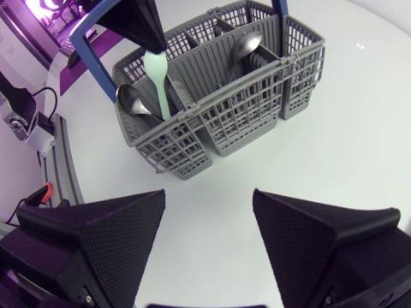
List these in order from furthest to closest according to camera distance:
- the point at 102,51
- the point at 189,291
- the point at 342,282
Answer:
the point at 102,51, the point at 189,291, the point at 342,282

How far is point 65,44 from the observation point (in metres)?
0.781

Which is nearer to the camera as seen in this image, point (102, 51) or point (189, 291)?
point (189, 291)

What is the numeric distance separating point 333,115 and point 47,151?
0.551 meters

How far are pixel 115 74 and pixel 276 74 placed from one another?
18.6 cm

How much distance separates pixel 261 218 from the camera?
3.99 inches

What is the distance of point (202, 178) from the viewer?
0.255 meters

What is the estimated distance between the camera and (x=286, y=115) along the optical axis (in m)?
0.244

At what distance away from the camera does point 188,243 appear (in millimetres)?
225

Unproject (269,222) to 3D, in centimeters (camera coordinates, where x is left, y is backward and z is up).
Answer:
(-3.2, -9.1, -3.5)

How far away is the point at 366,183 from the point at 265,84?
0.182 meters

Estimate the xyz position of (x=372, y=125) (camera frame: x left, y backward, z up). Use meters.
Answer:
(-0.247, -0.207, 0.039)

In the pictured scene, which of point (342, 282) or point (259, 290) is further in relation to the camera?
point (259, 290)

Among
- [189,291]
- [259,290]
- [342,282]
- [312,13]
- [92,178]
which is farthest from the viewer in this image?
[312,13]

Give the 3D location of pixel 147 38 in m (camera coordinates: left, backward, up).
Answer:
(0.053, -0.147, 0.102)

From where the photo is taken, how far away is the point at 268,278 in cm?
18.2

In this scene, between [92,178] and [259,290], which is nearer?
[259,290]

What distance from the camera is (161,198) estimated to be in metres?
0.110

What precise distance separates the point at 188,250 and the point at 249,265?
0.254ft

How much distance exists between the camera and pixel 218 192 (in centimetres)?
24.1

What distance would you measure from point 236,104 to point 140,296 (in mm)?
279

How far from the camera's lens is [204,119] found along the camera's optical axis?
0.599 ft
